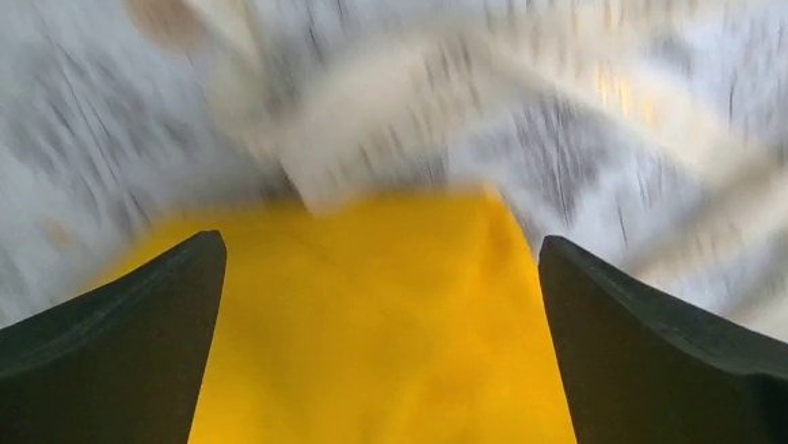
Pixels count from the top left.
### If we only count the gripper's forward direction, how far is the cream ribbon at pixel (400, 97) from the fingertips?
3.6 inches.

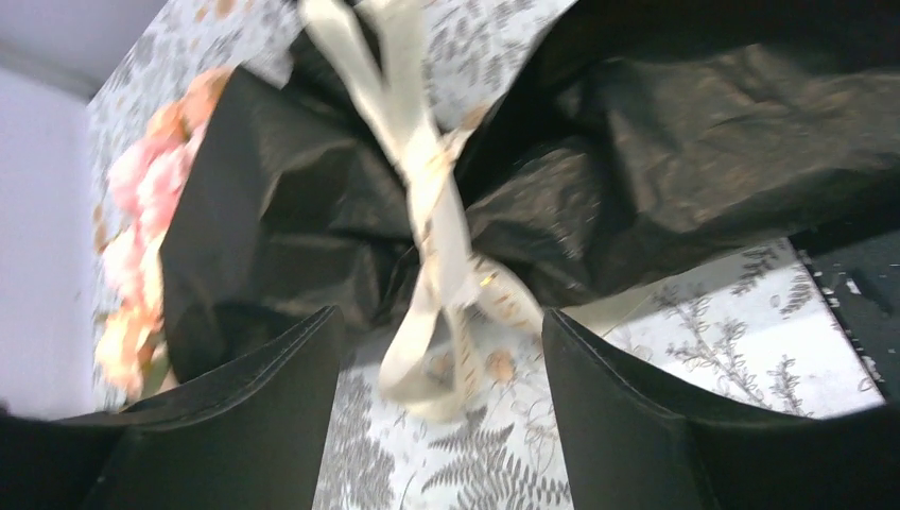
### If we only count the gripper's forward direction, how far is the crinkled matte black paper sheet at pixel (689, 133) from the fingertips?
2.5 inches.

